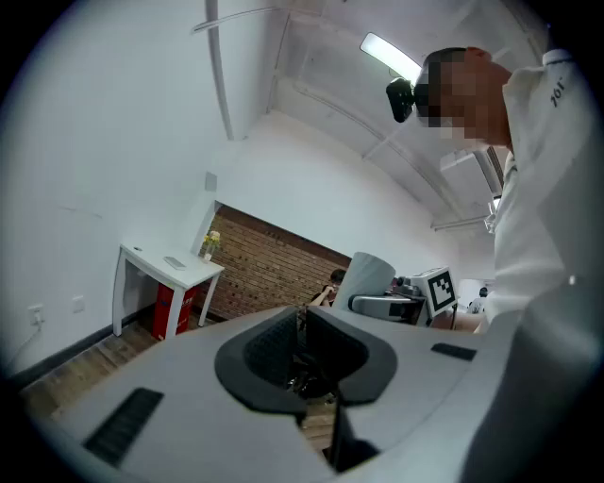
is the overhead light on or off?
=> on
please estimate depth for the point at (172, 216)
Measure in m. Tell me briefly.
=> Estimated at 1.04 metres.
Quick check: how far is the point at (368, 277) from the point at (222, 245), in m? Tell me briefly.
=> Just about 1.75 metres.
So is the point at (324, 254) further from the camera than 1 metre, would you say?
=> Yes
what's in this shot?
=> A fisheye view of a white-walled room with a small white table, a brick-patterned section of wall, and a person in a white top leaning in at the right, with gripper parts in the foreground.
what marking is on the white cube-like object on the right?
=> It has a black and white square fiducial-style marker on it.
